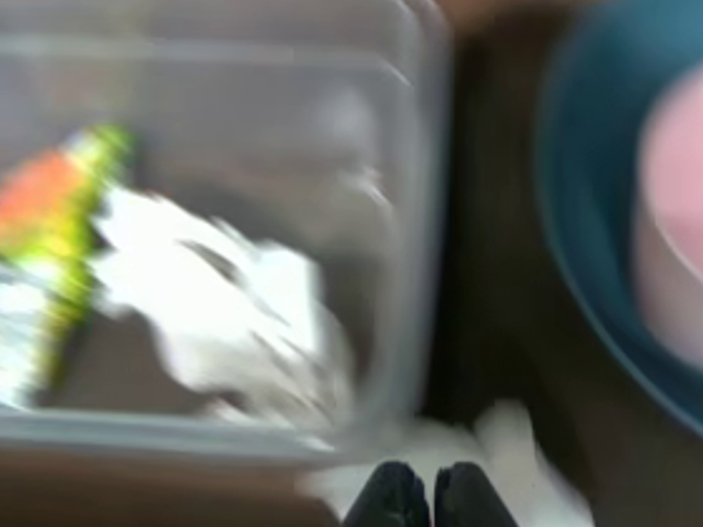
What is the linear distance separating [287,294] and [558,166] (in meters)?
0.095

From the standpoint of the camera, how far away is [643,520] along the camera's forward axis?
0.250 metres

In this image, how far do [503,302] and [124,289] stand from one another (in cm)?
12.6

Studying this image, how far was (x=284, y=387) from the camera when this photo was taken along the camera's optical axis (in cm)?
24.2

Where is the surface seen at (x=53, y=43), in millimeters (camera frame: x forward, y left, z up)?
(265, 94, 70)

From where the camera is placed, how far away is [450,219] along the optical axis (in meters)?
0.297

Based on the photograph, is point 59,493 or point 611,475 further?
point 59,493

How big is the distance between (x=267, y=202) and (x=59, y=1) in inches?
3.92

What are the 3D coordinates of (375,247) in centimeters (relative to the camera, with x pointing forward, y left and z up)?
(29.4, -0.9, 0.6)

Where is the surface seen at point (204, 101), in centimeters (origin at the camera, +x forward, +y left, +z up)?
(28.7, 5.1, 5.7)

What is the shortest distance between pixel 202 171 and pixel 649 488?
19.4 centimetres

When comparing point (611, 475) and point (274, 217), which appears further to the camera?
point (274, 217)

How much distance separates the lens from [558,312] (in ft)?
0.914

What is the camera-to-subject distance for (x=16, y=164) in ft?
1.070

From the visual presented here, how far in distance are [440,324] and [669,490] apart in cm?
9.0

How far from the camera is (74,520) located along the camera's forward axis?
0.273m

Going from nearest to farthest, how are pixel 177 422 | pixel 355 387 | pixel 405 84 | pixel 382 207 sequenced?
1. pixel 177 422
2. pixel 405 84
3. pixel 355 387
4. pixel 382 207

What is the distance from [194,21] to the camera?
24.7 cm

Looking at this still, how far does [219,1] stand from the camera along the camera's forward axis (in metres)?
0.237

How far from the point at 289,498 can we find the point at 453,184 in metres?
0.124

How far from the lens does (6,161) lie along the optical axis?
0.327 meters

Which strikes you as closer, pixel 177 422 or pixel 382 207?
pixel 177 422

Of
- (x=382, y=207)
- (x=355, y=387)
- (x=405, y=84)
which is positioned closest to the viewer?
(x=405, y=84)
